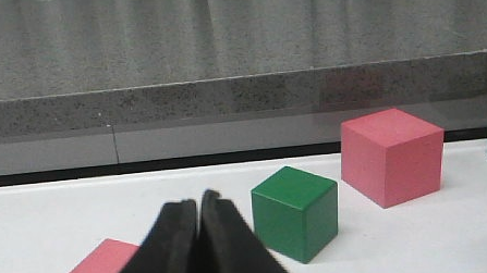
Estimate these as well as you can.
Sliding the pink cube at column 390, row 147 straight sideways in the image until it meets the green cube at column 294, row 201, which direction would it travel: right or left?
=> left
Interpolating halfway from the pink cube at column 390, row 147 toward the green cube at column 294, row 201, is the new point to the right or left of where you started?
=> left
